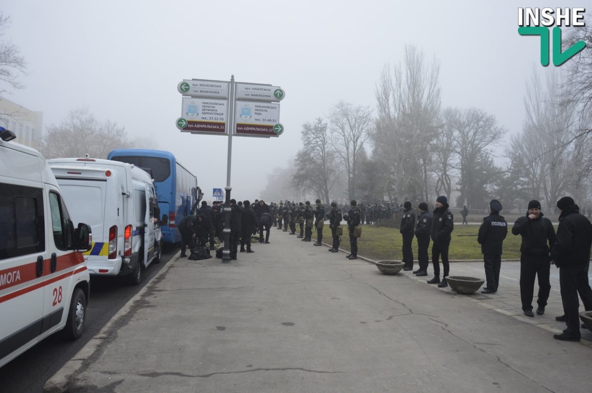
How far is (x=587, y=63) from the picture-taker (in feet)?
60.2

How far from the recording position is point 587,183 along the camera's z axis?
50.4 metres

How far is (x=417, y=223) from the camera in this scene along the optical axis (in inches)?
429

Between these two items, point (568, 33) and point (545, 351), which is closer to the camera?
point (545, 351)

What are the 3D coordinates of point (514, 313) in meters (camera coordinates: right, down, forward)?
(3.61, 1.94, 7.18)

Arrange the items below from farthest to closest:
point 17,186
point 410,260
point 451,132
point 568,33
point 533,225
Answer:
point 451,132 > point 568,33 > point 410,260 > point 533,225 > point 17,186

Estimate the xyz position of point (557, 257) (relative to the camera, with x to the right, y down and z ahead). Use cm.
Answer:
(356, 84, 592)

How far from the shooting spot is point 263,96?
14.4 m

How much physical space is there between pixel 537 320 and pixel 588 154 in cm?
1728

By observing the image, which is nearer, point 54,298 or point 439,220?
point 54,298

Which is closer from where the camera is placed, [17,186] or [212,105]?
[17,186]

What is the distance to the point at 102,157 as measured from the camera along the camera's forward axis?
64688mm

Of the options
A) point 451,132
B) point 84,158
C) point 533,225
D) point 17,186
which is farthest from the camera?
point 451,132

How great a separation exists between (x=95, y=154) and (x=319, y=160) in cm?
3439

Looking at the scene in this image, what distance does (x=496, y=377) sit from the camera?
439cm

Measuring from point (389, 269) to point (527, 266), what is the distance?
13.5 ft

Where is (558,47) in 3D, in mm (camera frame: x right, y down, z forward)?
(11586, -6598, 19141)

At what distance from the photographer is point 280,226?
116 feet

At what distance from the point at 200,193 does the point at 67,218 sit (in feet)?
67.7

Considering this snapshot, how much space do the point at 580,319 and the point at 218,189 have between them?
2999 centimetres

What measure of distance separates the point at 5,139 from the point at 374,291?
7.06m

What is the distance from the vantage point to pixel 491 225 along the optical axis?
28.3ft

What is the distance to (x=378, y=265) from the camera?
11.0 metres
